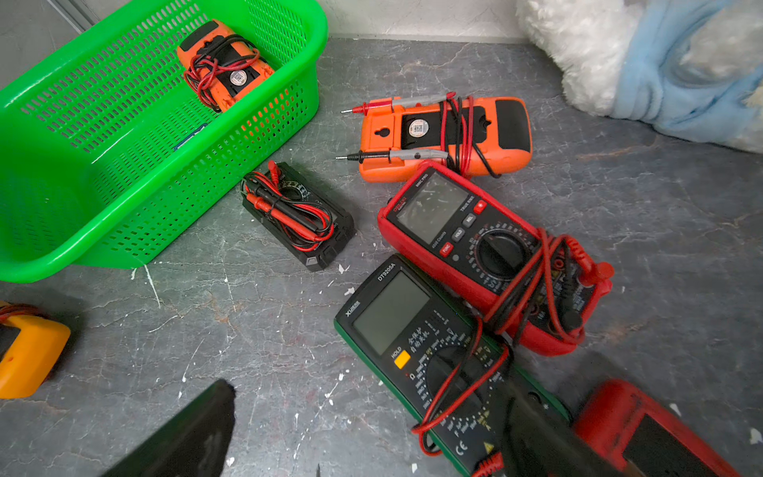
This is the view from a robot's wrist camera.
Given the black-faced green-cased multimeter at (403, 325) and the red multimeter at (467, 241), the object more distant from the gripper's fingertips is the red multimeter.
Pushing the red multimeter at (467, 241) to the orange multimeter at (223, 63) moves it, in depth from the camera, farther
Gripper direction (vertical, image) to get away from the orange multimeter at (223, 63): down.
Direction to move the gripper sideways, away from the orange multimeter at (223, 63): right.
